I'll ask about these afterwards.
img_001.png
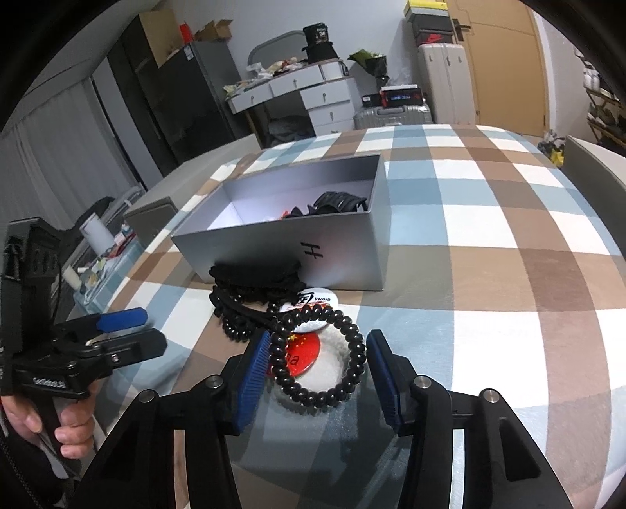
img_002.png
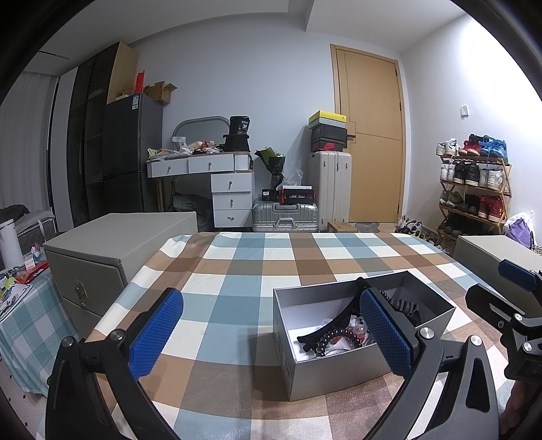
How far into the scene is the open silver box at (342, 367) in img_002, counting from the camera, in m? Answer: 0.126
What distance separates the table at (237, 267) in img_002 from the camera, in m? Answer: 0.381
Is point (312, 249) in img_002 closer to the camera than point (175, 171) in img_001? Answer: yes
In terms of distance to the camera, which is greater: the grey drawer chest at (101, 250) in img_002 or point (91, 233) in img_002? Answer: point (91, 233) in img_002
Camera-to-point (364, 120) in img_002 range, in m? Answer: 1.877
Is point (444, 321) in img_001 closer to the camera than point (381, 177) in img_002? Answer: yes
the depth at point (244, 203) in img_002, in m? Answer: 1.698
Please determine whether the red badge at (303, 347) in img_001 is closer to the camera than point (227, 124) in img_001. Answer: yes
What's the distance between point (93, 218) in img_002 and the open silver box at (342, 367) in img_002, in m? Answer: 2.590
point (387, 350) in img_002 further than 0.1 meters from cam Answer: no
